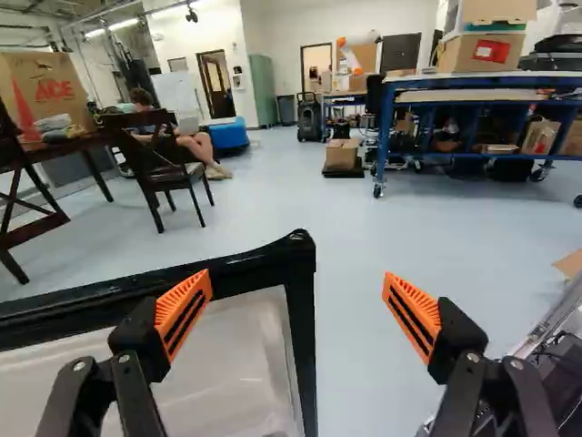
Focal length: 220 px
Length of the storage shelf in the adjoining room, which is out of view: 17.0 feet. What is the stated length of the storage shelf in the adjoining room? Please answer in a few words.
17.0 feet.
Which of the two, the blue workbench at (386, 137) or point (343, 39), is further from the camera? Reply in plain English.
Between the blue workbench at (386, 137) and point (343, 39), the one lying at greater depth is point (343, 39).
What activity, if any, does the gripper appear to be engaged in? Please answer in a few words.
None evident; the gripper is open and empty.
Any idea how far the blue workbench at (386, 137) is from the dark chair at (162, 167)? Reply in plain English.
The actual distance between the blue workbench at (386, 137) and the dark chair at (162, 167) is close to 1.95 metres.
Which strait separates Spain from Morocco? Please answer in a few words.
The Strait of Gibraltar.
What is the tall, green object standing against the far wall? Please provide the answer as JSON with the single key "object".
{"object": "cabinet"}
Point (283, 167) further away than point (316, 25)? Reply YES or NO.
NO
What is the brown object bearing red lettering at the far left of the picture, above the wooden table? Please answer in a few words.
A cardboard box.
Which would the camera see as farther away: point (420, 200) or the dark chair at (162, 167)? Reply in plain English.
Of point (420, 200) and the dark chair at (162, 167), the one farther from the camera is point (420, 200).
